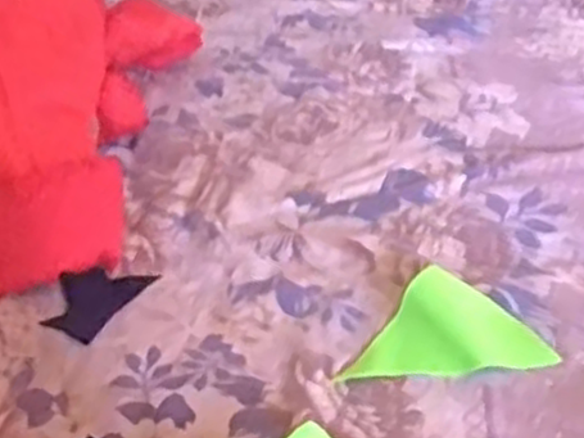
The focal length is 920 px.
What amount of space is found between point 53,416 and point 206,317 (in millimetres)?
165

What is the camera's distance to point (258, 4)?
1.315 meters

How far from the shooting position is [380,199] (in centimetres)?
97.8

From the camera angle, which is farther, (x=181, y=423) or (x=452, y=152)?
(x=452, y=152)

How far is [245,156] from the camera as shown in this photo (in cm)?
103.2

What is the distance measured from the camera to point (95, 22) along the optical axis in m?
1.061

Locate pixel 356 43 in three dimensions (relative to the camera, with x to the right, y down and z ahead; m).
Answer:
(0.086, -0.236, 1.235)

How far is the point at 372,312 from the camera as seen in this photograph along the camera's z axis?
855mm

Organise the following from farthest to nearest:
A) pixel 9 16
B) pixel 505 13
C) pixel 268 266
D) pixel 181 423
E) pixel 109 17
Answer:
pixel 505 13 → pixel 109 17 → pixel 9 16 → pixel 268 266 → pixel 181 423

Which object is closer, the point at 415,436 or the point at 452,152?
the point at 415,436

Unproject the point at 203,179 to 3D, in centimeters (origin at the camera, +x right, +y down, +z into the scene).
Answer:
(-9.7, -4.3, 100.0)

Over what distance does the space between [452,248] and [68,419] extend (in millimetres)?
412

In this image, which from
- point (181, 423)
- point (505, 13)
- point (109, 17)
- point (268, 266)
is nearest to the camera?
point (181, 423)

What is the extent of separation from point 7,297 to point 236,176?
0.285 meters

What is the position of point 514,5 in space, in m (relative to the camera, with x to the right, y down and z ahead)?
(0.313, -0.301, 1.303)

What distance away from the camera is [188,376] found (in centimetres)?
78.3

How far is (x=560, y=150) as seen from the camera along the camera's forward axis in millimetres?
1043

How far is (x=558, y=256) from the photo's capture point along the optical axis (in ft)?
3.023

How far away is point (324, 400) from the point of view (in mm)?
769

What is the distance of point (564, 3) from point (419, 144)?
0.409 meters

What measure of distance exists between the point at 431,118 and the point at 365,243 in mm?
243

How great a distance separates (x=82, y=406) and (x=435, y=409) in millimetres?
297

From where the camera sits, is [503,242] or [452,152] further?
[452,152]
